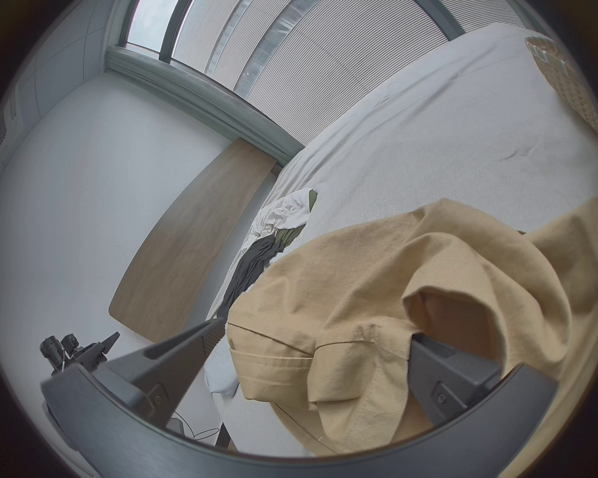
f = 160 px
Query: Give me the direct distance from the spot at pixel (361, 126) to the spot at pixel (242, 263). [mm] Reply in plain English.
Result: Looks like 598 millimeters.
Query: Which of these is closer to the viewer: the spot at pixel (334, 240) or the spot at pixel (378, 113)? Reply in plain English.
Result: The spot at pixel (334, 240), it seems.
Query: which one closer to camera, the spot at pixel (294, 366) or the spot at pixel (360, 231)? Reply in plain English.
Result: The spot at pixel (294, 366) is in front.
